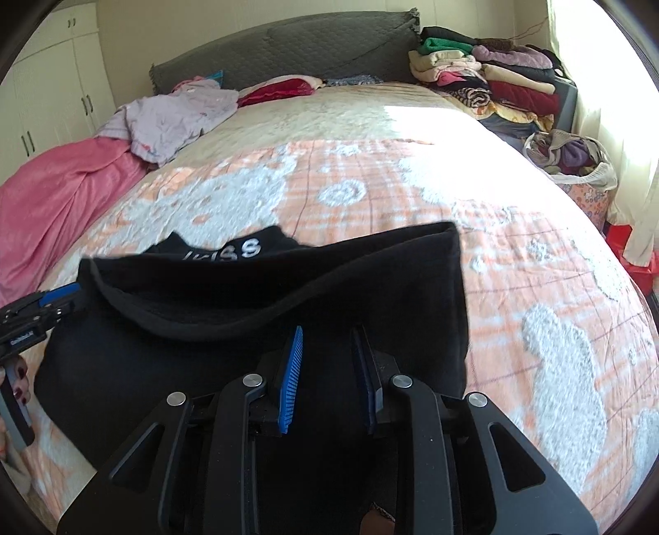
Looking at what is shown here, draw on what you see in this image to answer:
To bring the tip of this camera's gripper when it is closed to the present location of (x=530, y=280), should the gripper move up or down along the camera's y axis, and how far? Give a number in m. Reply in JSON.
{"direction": "up", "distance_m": 0.027}

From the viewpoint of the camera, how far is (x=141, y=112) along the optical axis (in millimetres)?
567

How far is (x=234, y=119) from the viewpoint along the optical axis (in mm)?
925

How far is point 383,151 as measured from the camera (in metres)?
0.414

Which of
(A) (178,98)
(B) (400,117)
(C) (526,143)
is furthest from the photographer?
(C) (526,143)

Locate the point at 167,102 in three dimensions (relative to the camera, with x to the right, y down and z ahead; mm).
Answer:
(-642, -674, 696)

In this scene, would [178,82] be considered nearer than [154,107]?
No

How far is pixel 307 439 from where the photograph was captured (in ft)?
0.371

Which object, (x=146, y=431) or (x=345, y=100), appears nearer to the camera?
(x=146, y=431)

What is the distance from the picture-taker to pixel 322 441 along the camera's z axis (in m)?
0.112

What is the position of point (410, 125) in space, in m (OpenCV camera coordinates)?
(0.204, -0.358, 0.531)

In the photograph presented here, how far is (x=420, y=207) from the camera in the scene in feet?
0.894

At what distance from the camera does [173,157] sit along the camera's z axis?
2.116ft

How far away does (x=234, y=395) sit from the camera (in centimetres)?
6.7

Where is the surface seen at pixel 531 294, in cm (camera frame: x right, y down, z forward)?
(18.2, 2.2, 17.2)

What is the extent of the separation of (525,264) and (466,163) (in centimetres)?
24.1

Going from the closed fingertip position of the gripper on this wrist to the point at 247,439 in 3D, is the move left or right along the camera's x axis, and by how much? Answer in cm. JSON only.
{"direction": "left", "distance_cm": 2.1}

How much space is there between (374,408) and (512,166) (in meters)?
0.492

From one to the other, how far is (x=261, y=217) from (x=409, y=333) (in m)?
0.229

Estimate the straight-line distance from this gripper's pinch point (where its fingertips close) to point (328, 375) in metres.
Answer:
0.028

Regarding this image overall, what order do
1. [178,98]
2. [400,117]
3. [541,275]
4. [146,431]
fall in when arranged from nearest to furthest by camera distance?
[146,431] → [541,275] → [400,117] → [178,98]

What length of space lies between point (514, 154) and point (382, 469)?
0.593 meters

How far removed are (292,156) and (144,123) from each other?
0.641 meters

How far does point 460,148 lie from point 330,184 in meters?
0.290

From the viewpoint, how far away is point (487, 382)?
132mm

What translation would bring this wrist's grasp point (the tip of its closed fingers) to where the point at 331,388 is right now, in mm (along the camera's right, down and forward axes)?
(1, 32, 6)

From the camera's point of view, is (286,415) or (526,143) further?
(526,143)
